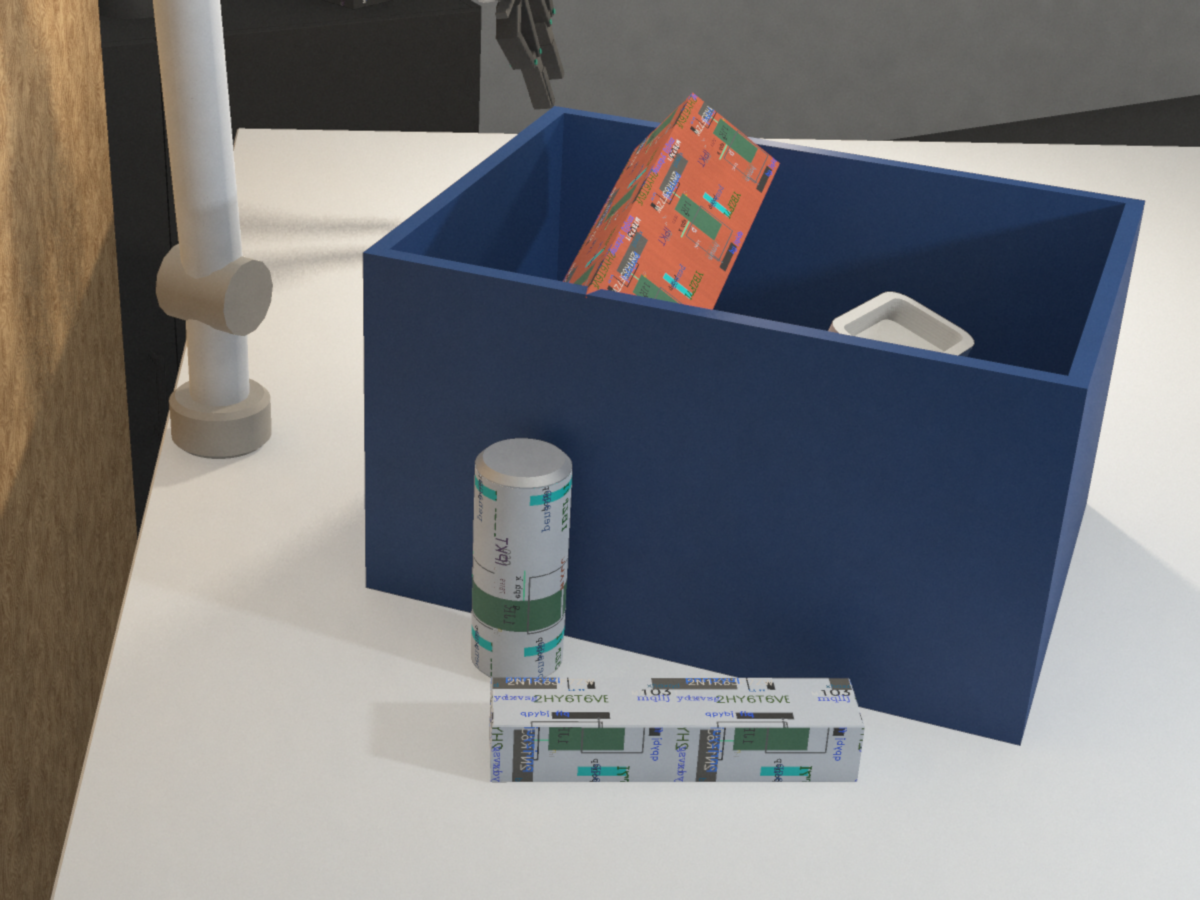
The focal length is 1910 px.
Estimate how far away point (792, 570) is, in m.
1.056
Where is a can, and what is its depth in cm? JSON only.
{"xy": [520, 558], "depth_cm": 104.0}
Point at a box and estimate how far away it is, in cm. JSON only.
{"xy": [674, 730], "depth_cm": 99.4}
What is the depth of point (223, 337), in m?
1.271
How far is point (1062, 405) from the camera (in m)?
0.961
